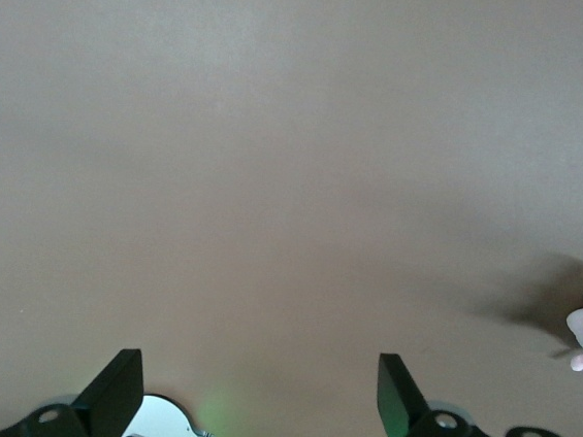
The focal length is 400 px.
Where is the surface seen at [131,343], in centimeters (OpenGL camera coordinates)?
(-28.0, -21.9, -68.7)

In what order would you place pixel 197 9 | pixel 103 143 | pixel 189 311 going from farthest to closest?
pixel 189 311, pixel 103 143, pixel 197 9

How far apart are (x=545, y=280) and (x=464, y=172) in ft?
0.663

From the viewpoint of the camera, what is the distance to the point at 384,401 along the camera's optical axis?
14.0 cm

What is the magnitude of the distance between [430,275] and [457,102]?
0.809 feet

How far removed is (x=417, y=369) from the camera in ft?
2.078

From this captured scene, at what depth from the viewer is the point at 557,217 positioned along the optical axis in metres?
0.555

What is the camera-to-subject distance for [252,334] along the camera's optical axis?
653 millimetres

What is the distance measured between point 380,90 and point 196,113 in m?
0.259

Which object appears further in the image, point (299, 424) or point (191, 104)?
point (299, 424)

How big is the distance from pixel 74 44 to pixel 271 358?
0.565 m

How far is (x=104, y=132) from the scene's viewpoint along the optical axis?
0.598 metres

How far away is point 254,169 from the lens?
1.925 ft

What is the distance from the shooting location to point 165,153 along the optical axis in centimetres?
59.6

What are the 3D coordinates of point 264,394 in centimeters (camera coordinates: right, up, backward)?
(-4.6, -30.4, -68.1)

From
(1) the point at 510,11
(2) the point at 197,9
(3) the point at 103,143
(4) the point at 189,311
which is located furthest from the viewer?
(4) the point at 189,311

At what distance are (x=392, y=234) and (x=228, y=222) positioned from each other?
246 mm

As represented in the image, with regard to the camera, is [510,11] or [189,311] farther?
[189,311]

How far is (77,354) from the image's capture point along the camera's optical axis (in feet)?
2.320

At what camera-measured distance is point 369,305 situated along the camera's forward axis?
617 millimetres

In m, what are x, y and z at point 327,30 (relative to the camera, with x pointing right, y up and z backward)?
(0.047, 0.247, -0.528)

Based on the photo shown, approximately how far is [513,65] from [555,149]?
0.126 m
